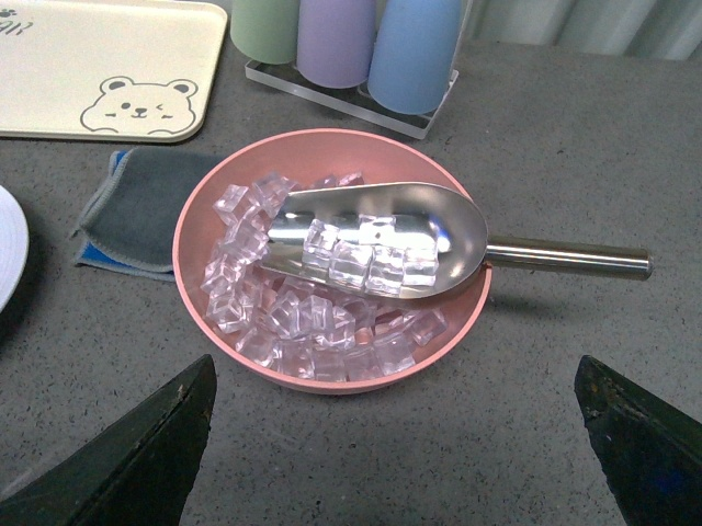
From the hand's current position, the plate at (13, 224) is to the left.
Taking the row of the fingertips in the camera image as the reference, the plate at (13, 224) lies above it.
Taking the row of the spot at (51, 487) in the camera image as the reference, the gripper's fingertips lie above it.
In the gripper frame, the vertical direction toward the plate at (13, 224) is down.
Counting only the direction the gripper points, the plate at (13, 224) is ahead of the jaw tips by 22.7 centimeters.
